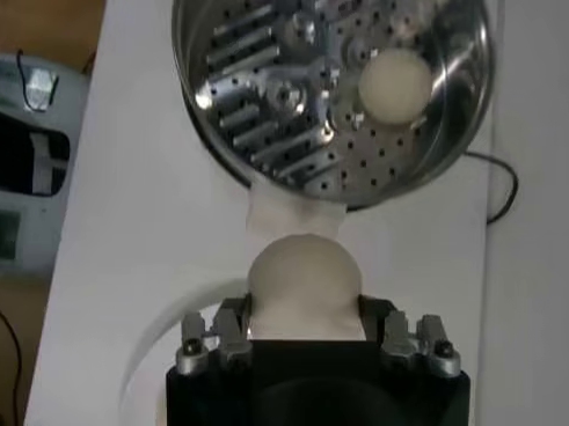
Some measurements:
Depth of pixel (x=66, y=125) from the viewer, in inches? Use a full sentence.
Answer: Pixel (x=66, y=125) has a depth from the camera of 39.8 in.
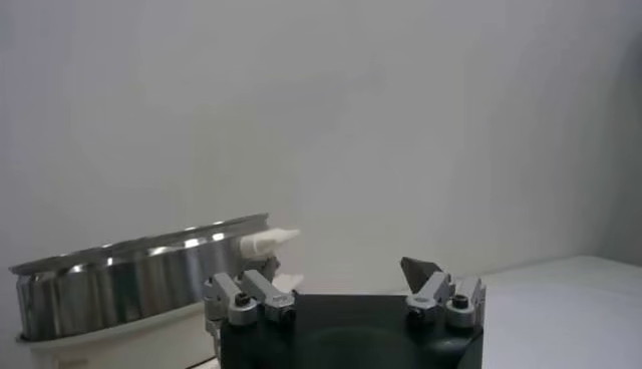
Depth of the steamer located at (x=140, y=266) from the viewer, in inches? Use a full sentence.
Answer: The steamer located at (x=140, y=266) has a depth from the camera of 11.8 in.
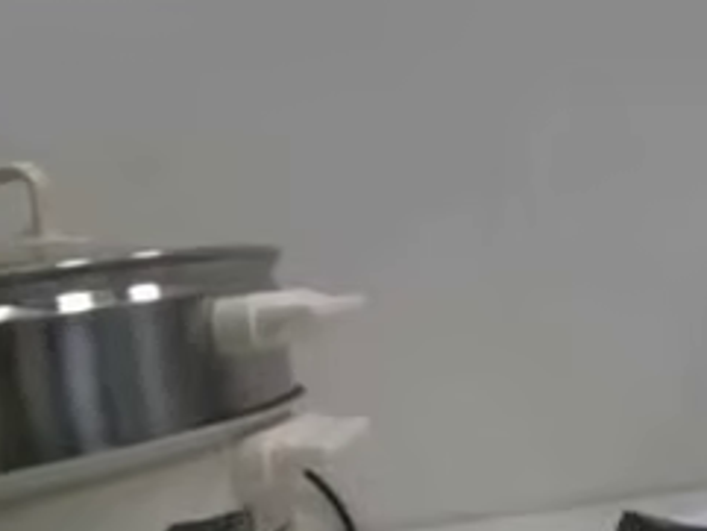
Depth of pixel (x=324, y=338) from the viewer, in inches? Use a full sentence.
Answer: Pixel (x=324, y=338) has a depth from the camera of 30.1 in.
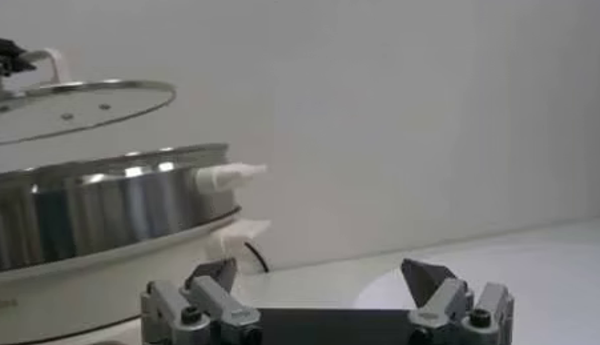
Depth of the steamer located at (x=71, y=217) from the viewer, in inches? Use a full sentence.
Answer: The steamer located at (x=71, y=217) has a depth from the camera of 13.0 in.
